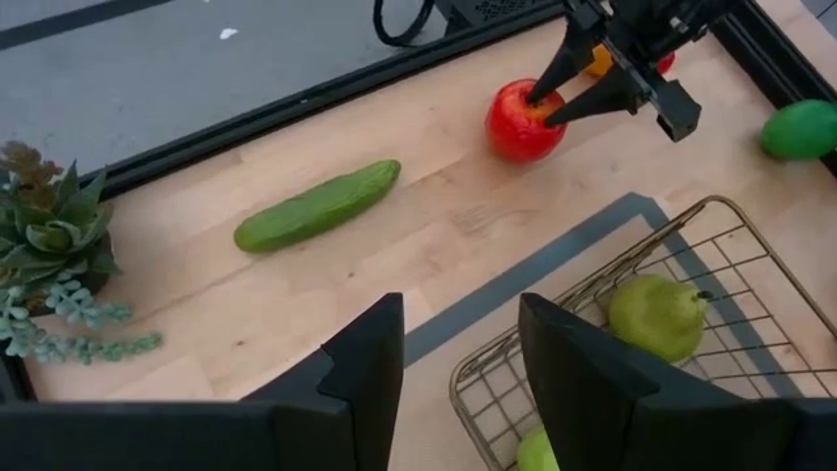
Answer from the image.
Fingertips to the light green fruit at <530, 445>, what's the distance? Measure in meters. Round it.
0.28 meters
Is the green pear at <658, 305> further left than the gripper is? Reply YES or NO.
NO
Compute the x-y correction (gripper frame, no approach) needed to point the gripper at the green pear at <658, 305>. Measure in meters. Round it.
0.19 meters right, then 0.12 meters down
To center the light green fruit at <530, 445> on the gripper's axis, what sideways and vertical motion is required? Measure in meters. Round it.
0.08 meters right, then 0.21 meters down
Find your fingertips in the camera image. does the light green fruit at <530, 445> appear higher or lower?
lower
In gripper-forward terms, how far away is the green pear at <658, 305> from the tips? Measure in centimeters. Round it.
22 centimeters
